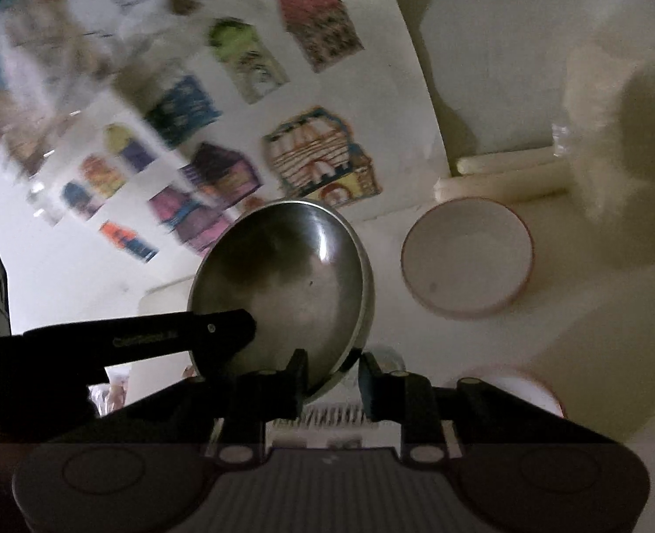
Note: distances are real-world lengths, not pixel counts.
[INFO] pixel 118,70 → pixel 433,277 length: 267 mm
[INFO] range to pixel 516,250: 182 mm
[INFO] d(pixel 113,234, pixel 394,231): 306 mm
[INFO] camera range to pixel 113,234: 314 mm
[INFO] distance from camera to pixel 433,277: 207 mm
